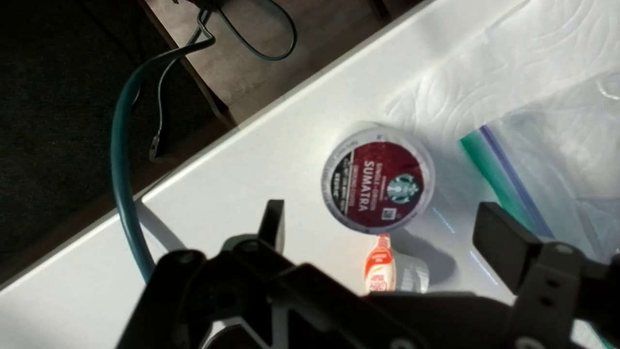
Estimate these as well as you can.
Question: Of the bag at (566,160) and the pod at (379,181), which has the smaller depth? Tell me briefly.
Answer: Looks like the pod.

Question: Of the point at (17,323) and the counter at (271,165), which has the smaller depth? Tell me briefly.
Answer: Looks like the counter at (271,165).

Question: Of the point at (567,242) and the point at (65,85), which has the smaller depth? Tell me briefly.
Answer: Looks like the point at (567,242).

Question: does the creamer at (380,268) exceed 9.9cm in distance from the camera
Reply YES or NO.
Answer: YES

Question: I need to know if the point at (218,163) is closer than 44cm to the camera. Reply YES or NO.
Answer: YES

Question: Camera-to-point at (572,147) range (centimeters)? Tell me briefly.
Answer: I'd say 19.7cm.

